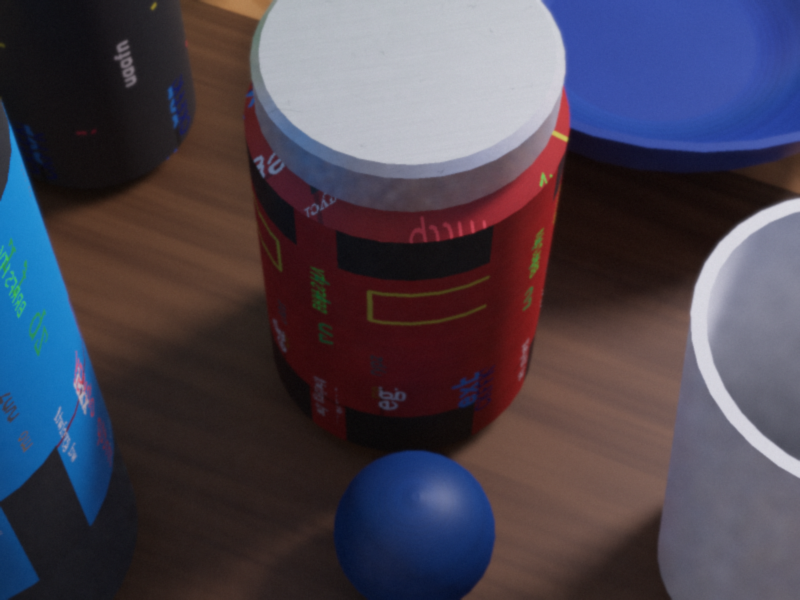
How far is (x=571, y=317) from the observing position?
1.333ft

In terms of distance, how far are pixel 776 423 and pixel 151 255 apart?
185 mm

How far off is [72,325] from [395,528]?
90 millimetres

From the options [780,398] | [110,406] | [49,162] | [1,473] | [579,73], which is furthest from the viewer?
[579,73]

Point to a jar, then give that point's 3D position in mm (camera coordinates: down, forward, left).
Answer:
[405,207], at (-19, 291, -1)

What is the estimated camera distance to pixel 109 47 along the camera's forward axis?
380 millimetres

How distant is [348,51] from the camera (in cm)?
29.9

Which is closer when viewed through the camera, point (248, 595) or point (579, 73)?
point (248, 595)

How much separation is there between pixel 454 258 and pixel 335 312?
3.6 centimetres

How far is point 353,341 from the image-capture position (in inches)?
13.09

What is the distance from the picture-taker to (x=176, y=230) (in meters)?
0.422

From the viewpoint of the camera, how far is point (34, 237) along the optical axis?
0.261 metres

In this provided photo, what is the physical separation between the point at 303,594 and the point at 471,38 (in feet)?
0.488

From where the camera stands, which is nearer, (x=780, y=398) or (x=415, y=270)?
(x=415, y=270)

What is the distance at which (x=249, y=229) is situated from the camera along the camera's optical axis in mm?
423

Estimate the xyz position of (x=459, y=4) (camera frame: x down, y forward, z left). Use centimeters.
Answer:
(-6.4, 30.7, -1.3)

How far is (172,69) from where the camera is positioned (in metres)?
0.408

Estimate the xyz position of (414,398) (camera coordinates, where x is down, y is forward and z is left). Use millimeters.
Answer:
(25, 351, -4)
